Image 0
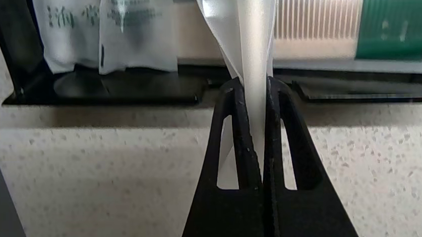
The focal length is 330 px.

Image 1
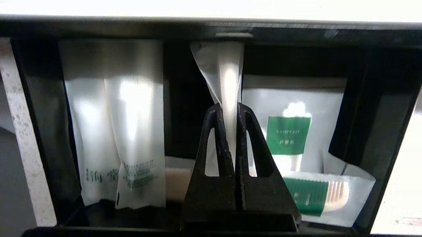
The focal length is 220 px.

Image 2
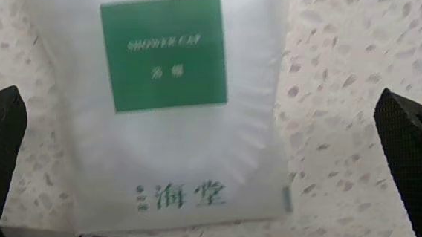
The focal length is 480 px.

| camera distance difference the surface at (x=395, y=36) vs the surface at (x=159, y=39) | 0.022 metres |
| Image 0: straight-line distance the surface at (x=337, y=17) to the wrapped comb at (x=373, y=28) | 0.015 metres |
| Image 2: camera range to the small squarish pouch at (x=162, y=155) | 0.132 metres |
